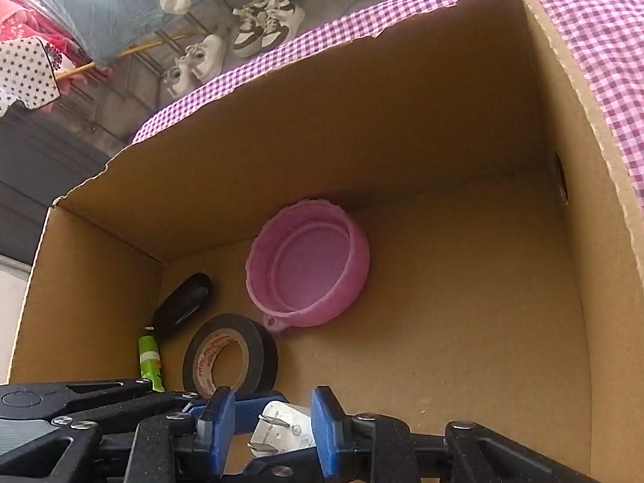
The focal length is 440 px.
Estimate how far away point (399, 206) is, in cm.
23.0
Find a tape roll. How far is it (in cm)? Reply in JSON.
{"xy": [222, 331], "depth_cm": 26.0}
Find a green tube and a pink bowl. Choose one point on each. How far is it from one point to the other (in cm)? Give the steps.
Green tube: at (148, 349), depth: about 29.4 cm
Pink bowl: at (310, 257), depth: about 24.5 cm
Gap across the image: about 12.3 cm
Depth gap = 29.4 - 24.5 = 4.9 cm
Distance = sqrt(gap across the image^2 + depth gap^2) = sqrt(12.3^2 + 4.9^2) = 13.2 cm
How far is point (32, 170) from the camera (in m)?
1.022
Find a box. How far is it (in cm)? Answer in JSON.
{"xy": [510, 307], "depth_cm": 17.9}
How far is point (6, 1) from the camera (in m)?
1.134
